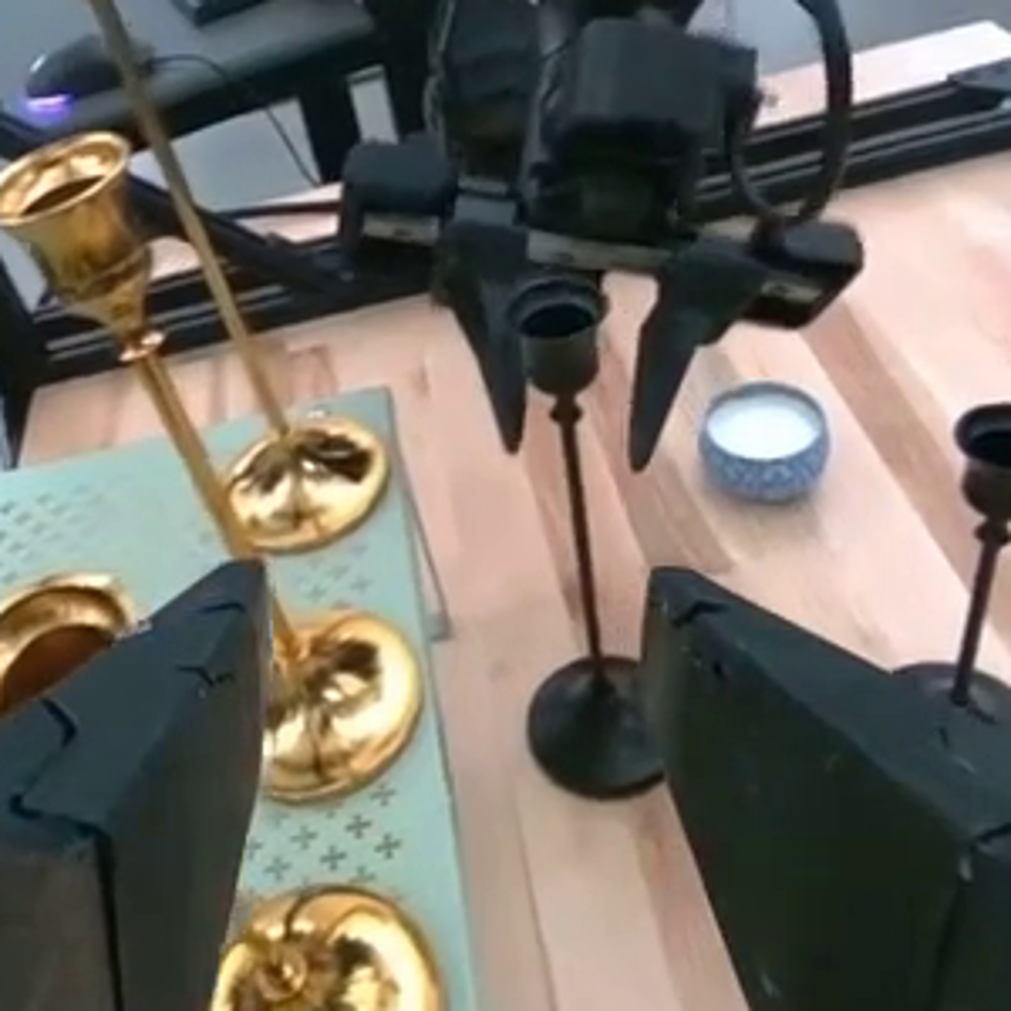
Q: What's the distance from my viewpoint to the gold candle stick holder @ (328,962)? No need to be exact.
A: 27 cm
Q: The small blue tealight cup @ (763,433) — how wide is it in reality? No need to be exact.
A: 6 cm
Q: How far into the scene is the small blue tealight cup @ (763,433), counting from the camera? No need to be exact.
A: 54 cm
